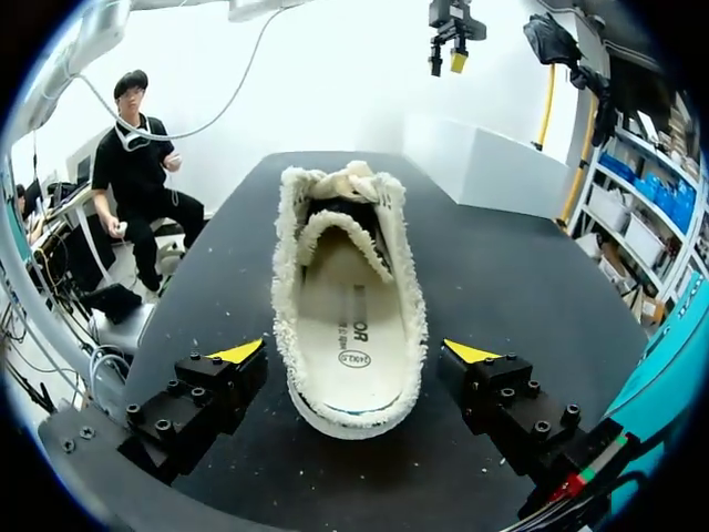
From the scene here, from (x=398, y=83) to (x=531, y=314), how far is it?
1496mm

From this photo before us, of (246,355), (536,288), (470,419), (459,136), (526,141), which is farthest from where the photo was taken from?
(526,141)

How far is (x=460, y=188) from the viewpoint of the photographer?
36.1 centimetres

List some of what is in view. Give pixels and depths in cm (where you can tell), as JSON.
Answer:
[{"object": "shoe", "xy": [351, 290]}, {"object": "firmer rubber sole", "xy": [350, 433], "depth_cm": 8.8}, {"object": "tongue", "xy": [345, 227], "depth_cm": 13.3}, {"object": "laces", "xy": [357, 176]}, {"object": "insole", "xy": [352, 345], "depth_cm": 12.4}]

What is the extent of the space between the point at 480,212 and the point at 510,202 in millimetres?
90

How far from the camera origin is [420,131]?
0.50m

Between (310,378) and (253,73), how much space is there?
1604 mm

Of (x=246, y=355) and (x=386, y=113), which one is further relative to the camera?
(x=386, y=113)

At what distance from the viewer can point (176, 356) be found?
0.13 meters

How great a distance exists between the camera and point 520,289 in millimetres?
212

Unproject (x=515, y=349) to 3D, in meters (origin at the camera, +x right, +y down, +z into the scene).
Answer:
(0.136, 0.073, 0.153)

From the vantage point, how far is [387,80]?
1107mm

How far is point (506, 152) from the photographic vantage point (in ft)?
1.01

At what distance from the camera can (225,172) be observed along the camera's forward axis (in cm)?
138.6

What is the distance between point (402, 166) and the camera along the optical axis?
53.2 centimetres

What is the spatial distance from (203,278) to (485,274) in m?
0.30

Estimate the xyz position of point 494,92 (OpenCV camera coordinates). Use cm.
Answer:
(100.4, -121.6, 111.0)

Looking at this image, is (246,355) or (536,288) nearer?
(246,355)
